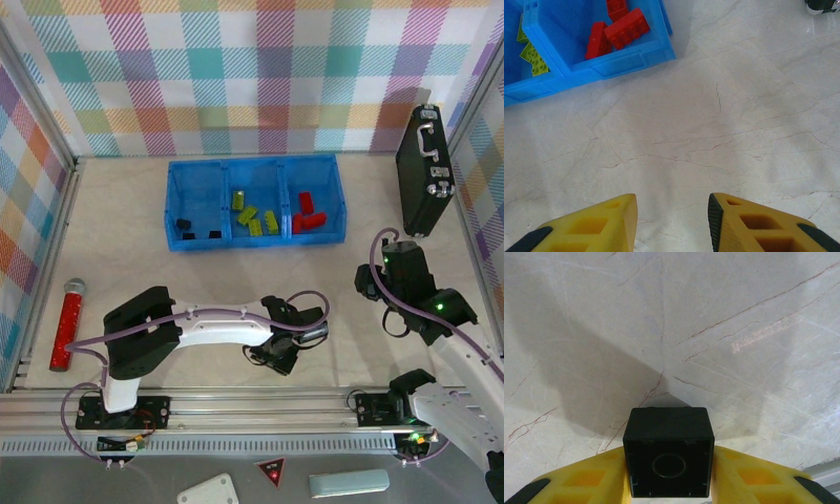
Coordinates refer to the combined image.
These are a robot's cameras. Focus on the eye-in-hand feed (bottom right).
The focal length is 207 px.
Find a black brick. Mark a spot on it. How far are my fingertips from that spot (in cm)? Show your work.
Where the fingertips would meet: pixel (670, 456), depth ≈ 9.3 cm
Black brick: pixel (668, 457), depth ≈ 7.8 cm
Forward = object depth - fingertip depth = 7.8 - 9.3 = -1.5 cm
Right of the fingertips ≈ -0.1 cm
Down from the fingertips ≈ -0.6 cm
Straight-line distance = √(forward² + right² + down²) = √((-1.5)² + (-0.1)² + (-0.6)²) = 1.6 cm
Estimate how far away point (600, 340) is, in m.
0.081
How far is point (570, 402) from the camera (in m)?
0.093
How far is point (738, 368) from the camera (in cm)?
8.6
